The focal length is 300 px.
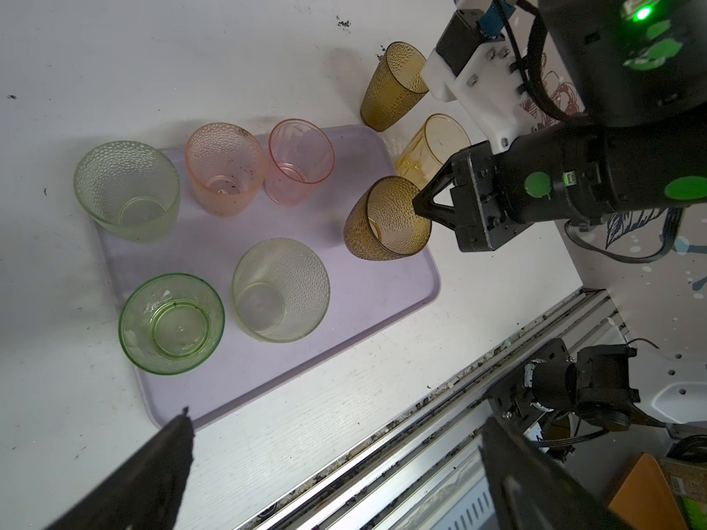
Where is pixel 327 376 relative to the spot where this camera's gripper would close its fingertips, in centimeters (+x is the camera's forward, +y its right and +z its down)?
(25.7, -2.6, 7.2)

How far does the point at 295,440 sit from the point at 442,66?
1.152 ft

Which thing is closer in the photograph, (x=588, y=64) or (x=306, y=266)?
(x=588, y=64)

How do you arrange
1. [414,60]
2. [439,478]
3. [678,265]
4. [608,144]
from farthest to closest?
[678,265] → [414,60] → [439,478] → [608,144]

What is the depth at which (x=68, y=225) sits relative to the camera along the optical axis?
0.273 meters

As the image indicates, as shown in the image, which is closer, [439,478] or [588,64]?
[588,64]

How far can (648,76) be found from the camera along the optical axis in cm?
11.5

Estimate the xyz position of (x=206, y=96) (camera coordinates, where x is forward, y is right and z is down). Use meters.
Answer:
(0.365, -0.188, -0.201)

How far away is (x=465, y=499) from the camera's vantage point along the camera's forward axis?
0.392 meters

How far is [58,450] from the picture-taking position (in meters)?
0.237

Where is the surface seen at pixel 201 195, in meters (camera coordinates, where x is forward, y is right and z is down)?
(0.274, -0.145, -0.062)

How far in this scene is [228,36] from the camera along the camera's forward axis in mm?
400

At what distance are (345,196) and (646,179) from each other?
0.315m

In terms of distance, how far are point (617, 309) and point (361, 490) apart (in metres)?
0.636

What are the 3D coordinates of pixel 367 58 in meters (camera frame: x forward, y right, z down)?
(0.512, 0.023, -0.335)

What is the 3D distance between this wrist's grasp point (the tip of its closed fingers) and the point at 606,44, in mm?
159

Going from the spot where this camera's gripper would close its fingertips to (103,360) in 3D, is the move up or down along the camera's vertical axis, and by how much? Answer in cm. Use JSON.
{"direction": "down", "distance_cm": 3.3}

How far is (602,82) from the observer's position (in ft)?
0.406

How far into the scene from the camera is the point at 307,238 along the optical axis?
38.0 cm

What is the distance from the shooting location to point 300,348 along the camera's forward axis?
343 millimetres

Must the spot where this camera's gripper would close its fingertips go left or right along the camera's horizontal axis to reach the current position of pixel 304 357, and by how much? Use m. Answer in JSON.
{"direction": "left", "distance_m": 0.051}

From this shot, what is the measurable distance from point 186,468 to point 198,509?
0.253 meters

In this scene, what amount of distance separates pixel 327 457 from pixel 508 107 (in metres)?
0.349

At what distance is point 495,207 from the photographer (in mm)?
211

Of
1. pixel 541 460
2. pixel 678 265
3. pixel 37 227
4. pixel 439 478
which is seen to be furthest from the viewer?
pixel 678 265

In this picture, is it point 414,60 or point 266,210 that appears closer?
point 266,210

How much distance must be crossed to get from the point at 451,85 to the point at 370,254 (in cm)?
14.9
